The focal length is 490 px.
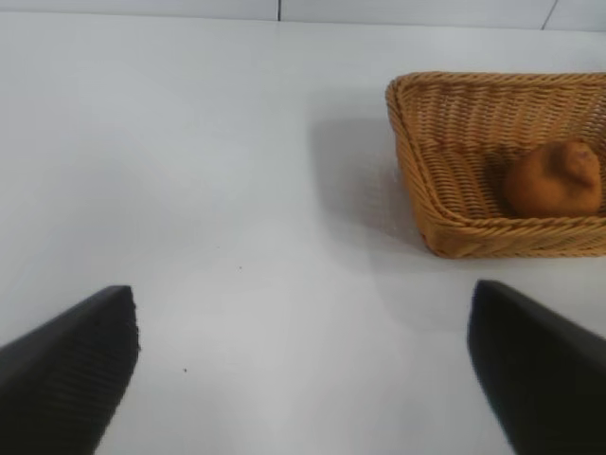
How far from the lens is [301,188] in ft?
1.581

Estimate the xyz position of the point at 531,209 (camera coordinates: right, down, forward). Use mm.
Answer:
(204, -5, 450)

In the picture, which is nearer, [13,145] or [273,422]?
[273,422]

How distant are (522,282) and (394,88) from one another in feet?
0.687

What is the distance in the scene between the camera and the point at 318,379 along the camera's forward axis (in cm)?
36.6

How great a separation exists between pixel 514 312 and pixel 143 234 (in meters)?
0.380

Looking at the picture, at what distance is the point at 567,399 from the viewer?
0.277 ft

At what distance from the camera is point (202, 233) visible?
1.438 feet

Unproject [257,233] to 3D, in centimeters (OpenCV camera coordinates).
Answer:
(-4.7, 1.7, 44.3)

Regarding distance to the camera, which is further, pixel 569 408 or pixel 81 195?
pixel 81 195

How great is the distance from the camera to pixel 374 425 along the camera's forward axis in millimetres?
350

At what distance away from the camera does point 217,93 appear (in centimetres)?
55.9

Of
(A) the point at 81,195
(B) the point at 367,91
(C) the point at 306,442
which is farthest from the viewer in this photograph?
(B) the point at 367,91

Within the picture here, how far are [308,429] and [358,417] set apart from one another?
3.7 centimetres

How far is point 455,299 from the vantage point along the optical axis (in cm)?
41.9

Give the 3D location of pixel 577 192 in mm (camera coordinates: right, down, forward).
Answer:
(227, -19, 417)

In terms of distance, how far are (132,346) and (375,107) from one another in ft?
1.604

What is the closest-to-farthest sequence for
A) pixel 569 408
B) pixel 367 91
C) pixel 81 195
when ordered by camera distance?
1. pixel 569 408
2. pixel 81 195
3. pixel 367 91

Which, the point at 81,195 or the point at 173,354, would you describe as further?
the point at 81,195

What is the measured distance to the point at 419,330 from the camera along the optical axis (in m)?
0.398

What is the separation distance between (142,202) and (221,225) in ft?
0.254

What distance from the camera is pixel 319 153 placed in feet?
1.686

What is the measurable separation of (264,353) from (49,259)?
0.197 m
